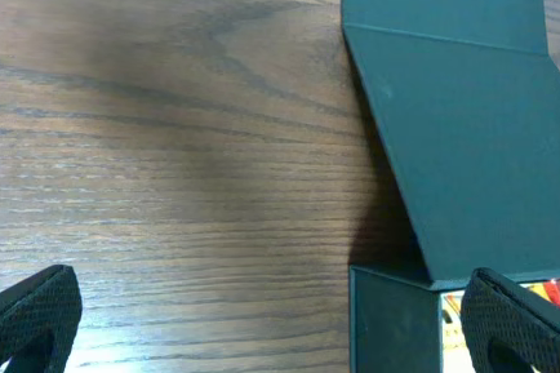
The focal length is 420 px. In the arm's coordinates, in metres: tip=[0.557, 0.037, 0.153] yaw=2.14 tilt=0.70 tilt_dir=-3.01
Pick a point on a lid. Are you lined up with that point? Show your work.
Lid: at (529, 207)
Going straight down, the gripper lands at: (174, 242)
Gap right in the image ≈ 0.195 m
Gap up in the image ≈ 0.020 m
Image right, in the arm's axes = (cos(yaw), sin(yaw)) = (cos(2.14), sin(2.14)) = (-0.539, 0.842)
Image up, in the arm's axes = (-sin(yaw), cos(yaw)) = (-0.842, -0.539)
Move = gap right × image right + gap up × image up = 0.195 × (-0.539, 0.842) + 0.020 × (-0.842, -0.539) = (-0.122, 0.153) m
New position = tip + move = (0.557, 0.037) + (-0.122, 0.153) = (0.435, 0.190) m
Length of the move = √((-0.122)² + 0.153²) = 0.196 m
Lined up (within 0.02 m)? 0.196 ≥ 0.02, so no
